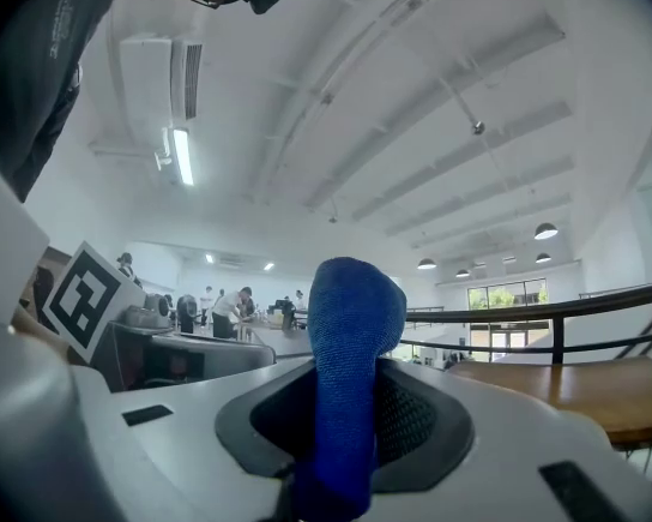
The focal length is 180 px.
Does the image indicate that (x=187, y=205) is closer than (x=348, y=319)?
No

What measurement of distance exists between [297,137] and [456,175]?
2986 mm

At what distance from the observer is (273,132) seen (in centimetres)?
234.3

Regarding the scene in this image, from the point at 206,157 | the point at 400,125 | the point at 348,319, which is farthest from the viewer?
the point at 206,157

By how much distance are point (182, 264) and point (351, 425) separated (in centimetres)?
460.4

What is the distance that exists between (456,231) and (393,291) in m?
5.630

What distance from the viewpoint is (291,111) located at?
1.911 metres

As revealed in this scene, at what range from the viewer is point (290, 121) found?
2.069m

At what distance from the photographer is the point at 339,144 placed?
264.8cm

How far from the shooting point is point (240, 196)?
142.21 inches

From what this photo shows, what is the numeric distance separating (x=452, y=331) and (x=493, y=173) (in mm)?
5561

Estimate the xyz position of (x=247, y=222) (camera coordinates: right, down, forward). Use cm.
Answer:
(-164.4, -80.4, 366.0)

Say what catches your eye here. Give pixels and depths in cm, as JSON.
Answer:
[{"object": "cloth", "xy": [348, 383], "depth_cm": 8.0}]

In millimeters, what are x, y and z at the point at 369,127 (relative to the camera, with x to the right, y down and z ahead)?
(607, -1989, 2319)

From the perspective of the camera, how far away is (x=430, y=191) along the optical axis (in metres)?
3.408

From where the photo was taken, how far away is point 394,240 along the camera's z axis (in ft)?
17.365

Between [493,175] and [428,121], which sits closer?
[428,121]

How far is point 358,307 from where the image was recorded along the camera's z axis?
97mm
